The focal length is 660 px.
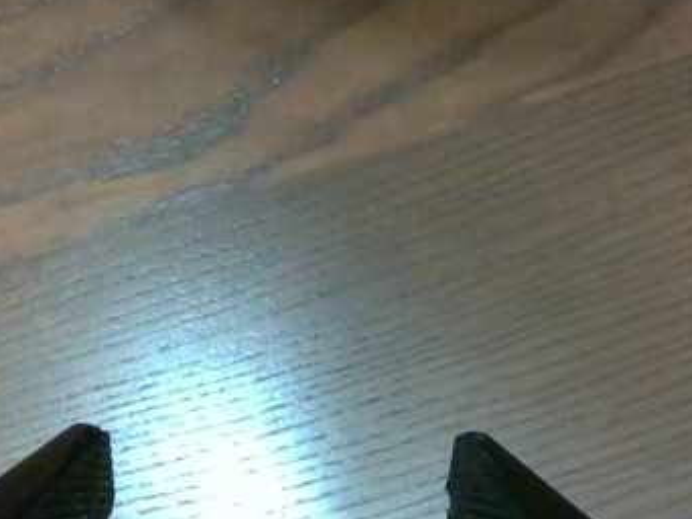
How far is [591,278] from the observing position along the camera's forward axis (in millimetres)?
202

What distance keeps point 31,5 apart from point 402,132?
0.358 feet

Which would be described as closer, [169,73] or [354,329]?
[169,73]

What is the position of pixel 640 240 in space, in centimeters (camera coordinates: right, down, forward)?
(8.4, -0.6, 19.9)

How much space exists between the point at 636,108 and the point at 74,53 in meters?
0.157

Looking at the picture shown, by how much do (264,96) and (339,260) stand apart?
0.171 feet

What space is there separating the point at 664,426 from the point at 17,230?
0.206 m

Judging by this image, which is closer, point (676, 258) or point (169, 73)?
point (169, 73)

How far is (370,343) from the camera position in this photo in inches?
7.97

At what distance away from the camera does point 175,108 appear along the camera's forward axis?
0.181m

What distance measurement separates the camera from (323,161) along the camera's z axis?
187 mm

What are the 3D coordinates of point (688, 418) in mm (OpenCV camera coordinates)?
(104, 49, 215)

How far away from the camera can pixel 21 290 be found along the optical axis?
7.51 inches

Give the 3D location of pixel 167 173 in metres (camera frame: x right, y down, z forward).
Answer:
(-0.052, -0.025, 0.185)

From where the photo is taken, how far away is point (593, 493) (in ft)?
0.722

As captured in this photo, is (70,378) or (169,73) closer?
(169,73)

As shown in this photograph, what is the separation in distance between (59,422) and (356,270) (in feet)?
0.347

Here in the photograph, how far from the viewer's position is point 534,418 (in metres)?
0.212

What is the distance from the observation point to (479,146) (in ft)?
0.621

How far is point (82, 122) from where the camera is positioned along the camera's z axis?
180 mm

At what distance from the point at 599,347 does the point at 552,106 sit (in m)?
0.074
